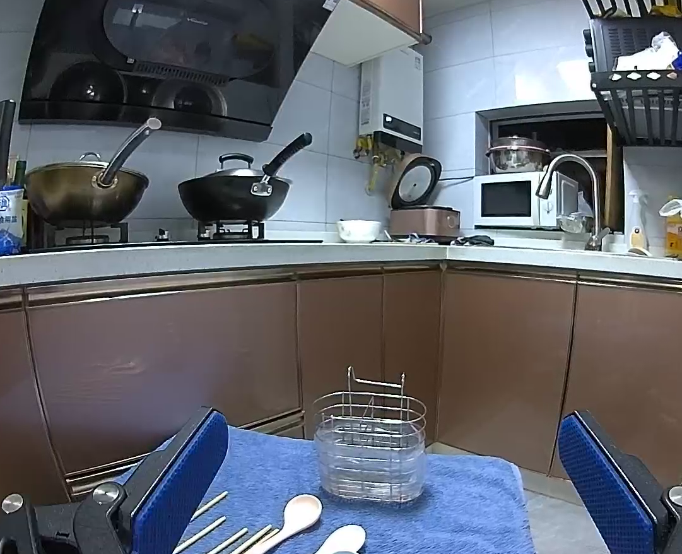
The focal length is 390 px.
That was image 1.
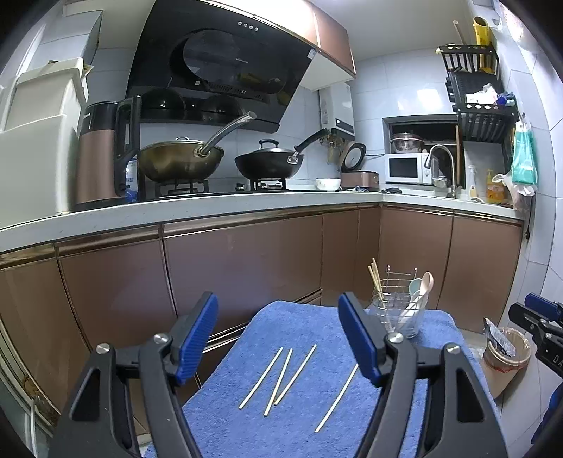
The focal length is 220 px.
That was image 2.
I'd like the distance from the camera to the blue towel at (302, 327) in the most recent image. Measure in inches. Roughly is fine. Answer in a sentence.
The camera is 21 inches from the blue towel at (302, 327) in the most recent image.
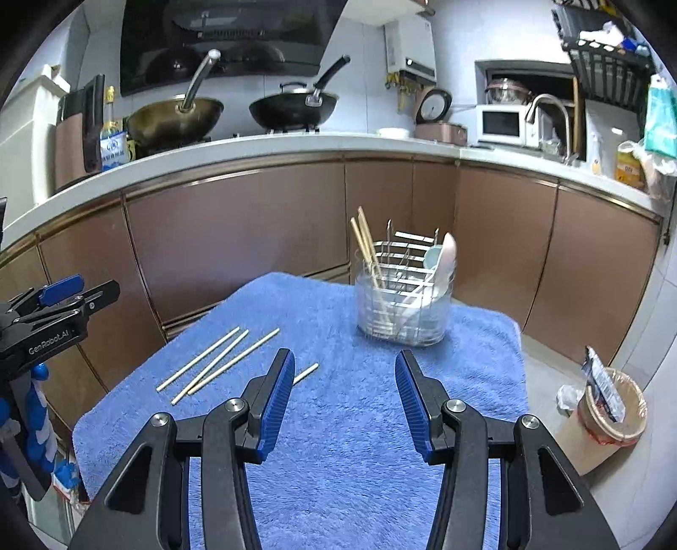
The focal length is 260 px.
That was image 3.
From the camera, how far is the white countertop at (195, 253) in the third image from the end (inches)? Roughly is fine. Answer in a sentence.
The depth is 27 inches.
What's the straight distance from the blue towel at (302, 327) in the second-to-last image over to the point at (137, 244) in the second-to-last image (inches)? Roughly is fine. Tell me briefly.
approx 18 inches
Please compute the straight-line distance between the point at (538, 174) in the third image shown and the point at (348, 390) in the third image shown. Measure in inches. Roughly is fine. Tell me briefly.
Looks like 37 inches.
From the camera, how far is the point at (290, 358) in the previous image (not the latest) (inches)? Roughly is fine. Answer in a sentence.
The depth is 17 inches.
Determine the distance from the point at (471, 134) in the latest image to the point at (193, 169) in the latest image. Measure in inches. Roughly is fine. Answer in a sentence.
I get 62 inches.
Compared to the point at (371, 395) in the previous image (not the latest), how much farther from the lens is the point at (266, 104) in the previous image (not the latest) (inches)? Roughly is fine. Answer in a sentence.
It's 29 inches deeper.
